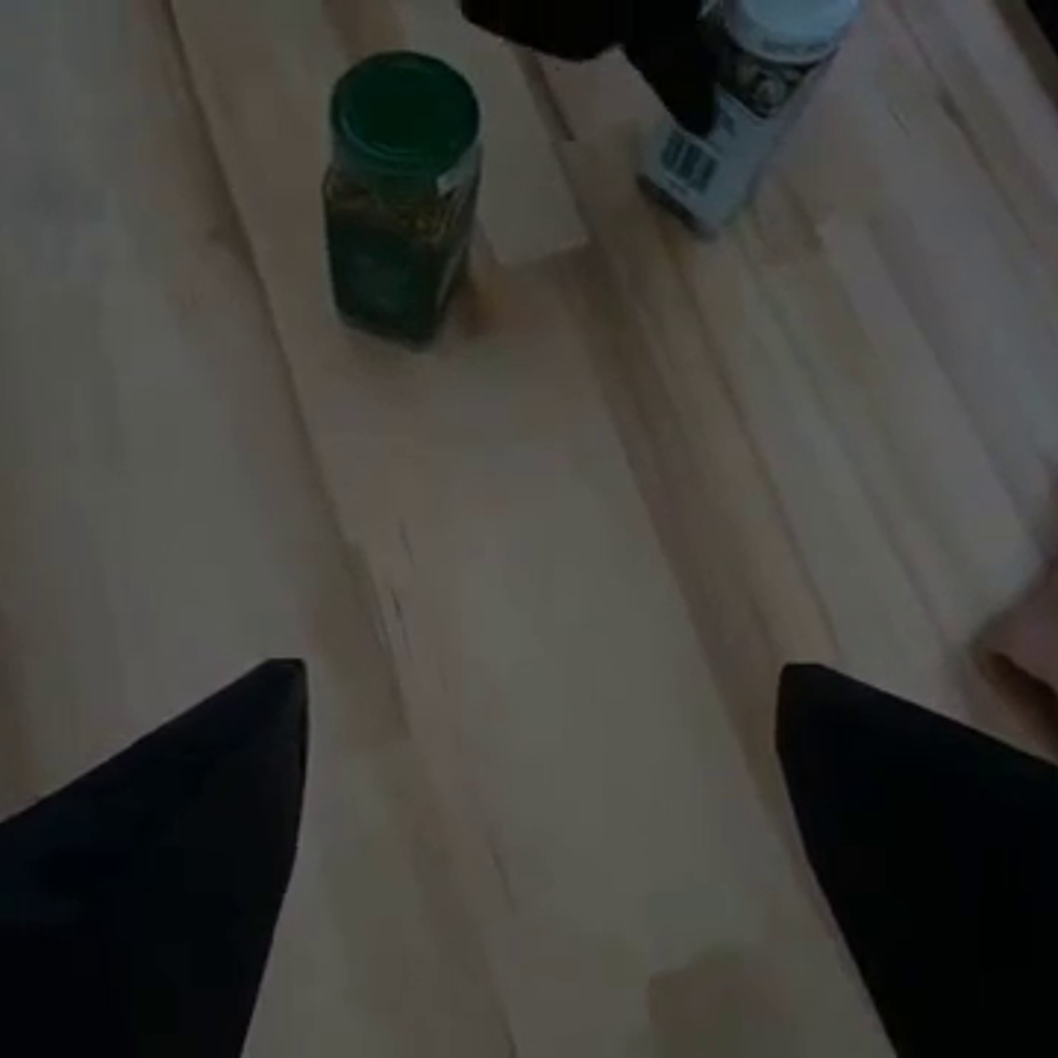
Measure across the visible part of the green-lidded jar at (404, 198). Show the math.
Actual span ~ 4.8 cm
Opposite edges: (324, 192), (473, 204)
Span in pixels = sqrt((473 - 324)**2 + (204 - 192)**2) = 149 px
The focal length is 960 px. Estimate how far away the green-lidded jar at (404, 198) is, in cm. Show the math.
Distance = focal length * actual span / span in pixels = 960 * 4.8 / 149 = 30.9 cm
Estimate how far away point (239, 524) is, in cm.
35.6
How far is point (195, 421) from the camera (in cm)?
36.5
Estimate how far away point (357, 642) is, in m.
0.347
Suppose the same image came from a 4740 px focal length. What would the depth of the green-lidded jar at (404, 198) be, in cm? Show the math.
Distance = focal length * actual span / span in pixels = 4740 * 4.8 / 149 = 152.7 cm
